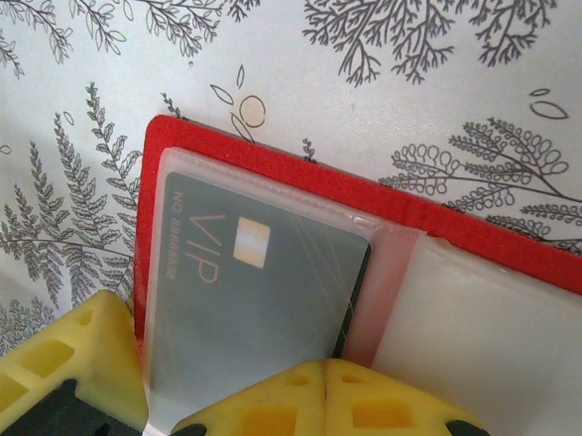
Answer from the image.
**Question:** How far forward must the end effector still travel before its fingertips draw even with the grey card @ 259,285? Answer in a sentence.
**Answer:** Only counting the approach direction, the grey card @ 259,285 is forward of the fingertip plane by 0.4 inches.

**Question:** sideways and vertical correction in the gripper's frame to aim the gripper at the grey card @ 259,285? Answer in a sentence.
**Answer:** To line the gripper up with the grey card @ 259,285 in its own frame, it should move 0.6 inches left and 0.8 inches up.

